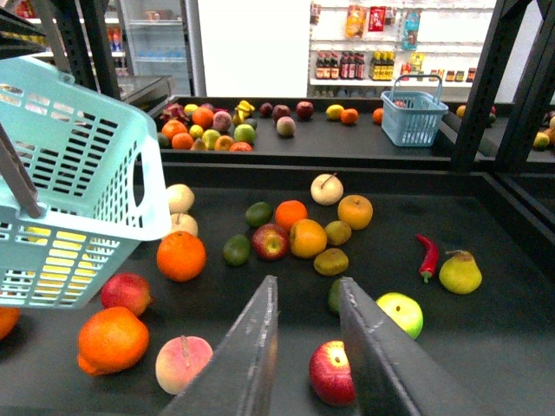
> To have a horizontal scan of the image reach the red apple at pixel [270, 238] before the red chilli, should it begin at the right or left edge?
Left.
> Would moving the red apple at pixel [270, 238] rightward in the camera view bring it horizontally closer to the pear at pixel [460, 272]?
Yes.
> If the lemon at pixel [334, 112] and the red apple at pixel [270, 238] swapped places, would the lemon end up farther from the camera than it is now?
No.
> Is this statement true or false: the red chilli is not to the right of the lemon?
False.
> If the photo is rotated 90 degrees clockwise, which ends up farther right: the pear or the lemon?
The lemon.
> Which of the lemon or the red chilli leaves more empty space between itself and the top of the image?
The red chilli.
